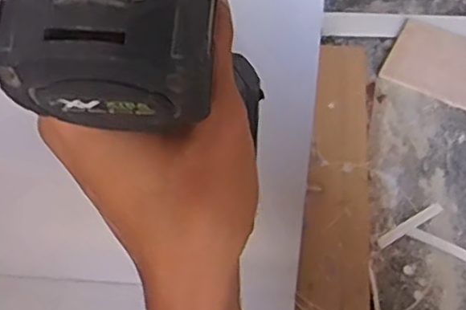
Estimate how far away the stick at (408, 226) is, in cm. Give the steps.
Edges: (378, 245), (440, 205)
Real size ≈ 12.1 cm
Size in pixels = √((440 - 378)² + (245 - 205)²) = 74 px
Focal length ≈ 630 px
Distance from the camera = focal length · real size / size in pixels = 630 · 12.1 / 74 = 103.0 cm
